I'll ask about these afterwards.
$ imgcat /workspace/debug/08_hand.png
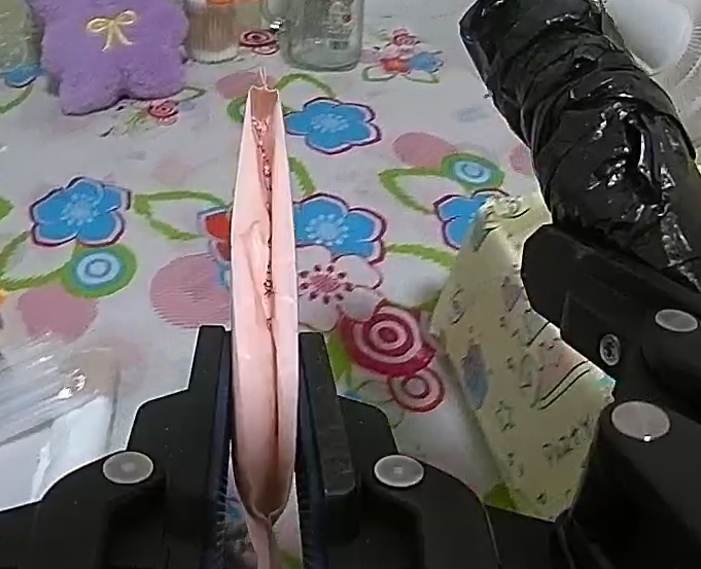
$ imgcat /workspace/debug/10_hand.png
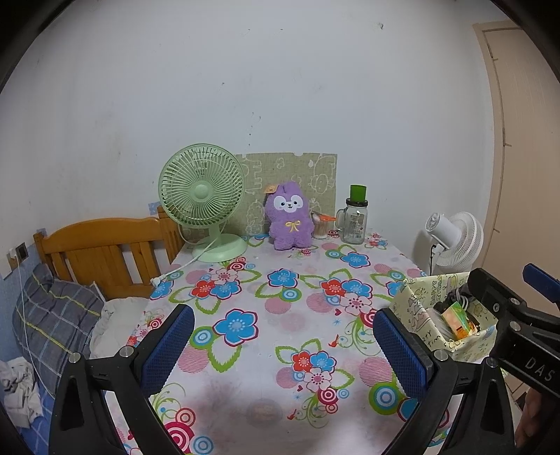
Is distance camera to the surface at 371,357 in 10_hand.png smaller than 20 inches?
Yes
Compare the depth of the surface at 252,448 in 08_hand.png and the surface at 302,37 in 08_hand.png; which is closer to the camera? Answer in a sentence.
The surface at 252,448 in 08_hand.png is closer.
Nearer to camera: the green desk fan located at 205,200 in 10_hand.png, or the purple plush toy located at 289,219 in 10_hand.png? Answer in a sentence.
The green desk fan sits closer.
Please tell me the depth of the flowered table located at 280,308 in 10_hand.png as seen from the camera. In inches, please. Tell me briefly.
About 16.5 inches.
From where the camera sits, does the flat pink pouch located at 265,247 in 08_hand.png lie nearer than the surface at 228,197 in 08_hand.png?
Yes
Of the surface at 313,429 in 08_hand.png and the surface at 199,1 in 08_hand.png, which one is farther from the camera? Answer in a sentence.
I think the surface at 199,1 in 08_hand.png.
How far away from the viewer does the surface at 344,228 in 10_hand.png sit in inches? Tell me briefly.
27.1 inches.
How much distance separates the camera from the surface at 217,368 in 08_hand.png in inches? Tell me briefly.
About 3.9 inches.
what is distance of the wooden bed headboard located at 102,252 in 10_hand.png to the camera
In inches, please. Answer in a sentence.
The camera is 26.1 inches from the wooden bed headboard located at 102,252 in 10_hand.png.
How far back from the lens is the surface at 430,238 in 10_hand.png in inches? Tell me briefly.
Close to 35.3 inches.
